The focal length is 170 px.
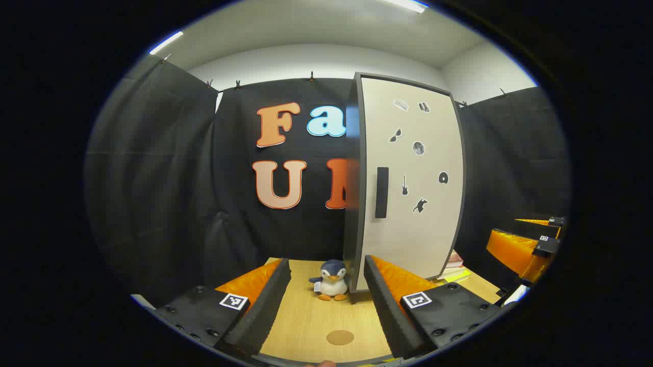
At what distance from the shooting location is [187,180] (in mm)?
681

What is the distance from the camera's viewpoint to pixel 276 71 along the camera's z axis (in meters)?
0.947

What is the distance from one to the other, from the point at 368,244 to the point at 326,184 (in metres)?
0.538

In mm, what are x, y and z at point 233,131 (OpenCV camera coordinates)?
(-615, -410, 920)

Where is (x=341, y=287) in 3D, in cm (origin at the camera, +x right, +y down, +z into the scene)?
(7.0, 50.4, 57.6)

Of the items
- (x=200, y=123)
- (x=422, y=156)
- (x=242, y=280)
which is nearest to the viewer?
(x=242, y=280)

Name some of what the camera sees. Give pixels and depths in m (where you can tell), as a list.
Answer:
- coaster (340,337)
- bare tabletop (306,321)
- toy penguin (331,286): 0.568 m

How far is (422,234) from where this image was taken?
1.471ft

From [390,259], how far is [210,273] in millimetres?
1011

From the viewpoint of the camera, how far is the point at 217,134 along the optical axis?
0.887 metres

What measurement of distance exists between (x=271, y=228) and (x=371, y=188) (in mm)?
767

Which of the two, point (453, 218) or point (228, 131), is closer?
point (453, 218)

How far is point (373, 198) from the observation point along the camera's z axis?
0.442 m

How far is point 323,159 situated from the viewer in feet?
3.081

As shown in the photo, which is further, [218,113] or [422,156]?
[218,113]

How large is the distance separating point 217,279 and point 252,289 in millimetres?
1074

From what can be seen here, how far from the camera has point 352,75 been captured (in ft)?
3.199

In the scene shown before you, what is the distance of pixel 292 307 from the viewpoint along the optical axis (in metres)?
0.496
